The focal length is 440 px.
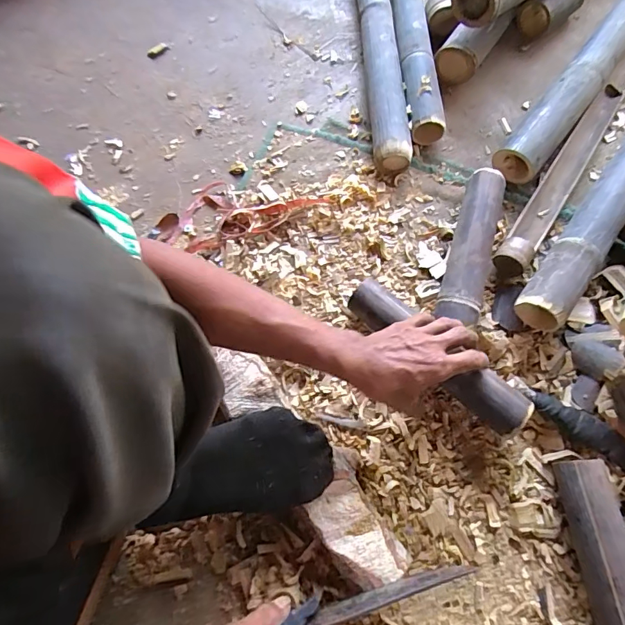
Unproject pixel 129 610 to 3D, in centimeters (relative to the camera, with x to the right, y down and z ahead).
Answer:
(-20.6, 33.3, 55.1)

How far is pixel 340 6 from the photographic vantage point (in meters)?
0.87

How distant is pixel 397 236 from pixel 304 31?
0.51 metres

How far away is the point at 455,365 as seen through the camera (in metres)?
0.49

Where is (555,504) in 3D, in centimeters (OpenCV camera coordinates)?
(29.8, 23.1, 55.5)

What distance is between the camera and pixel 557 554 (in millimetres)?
540

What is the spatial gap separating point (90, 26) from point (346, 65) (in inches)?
21.92

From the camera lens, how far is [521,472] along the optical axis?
57.0 centimetres

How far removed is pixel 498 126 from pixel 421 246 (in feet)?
0.95

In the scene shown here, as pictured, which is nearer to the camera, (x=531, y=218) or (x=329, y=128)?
(x=531, y=218)

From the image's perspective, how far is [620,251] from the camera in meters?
0.62

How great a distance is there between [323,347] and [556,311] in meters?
0.32

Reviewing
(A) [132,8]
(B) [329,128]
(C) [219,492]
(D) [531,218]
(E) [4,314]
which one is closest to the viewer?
(E) [4,314]

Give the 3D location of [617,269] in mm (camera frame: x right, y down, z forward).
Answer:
(452, -65, 628)

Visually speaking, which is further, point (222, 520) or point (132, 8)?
point (132, 8)

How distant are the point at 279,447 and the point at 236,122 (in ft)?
1.86

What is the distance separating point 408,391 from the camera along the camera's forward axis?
0.49 metres

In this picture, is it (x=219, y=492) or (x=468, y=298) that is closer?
(x=219, y=492)

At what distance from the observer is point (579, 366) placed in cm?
59.4

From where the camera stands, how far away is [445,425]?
1.926 ft

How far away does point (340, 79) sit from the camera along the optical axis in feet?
2.63

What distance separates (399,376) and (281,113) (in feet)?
1.80

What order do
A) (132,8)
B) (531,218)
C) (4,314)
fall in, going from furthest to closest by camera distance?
(132,8) > (531,218) > (4,314)
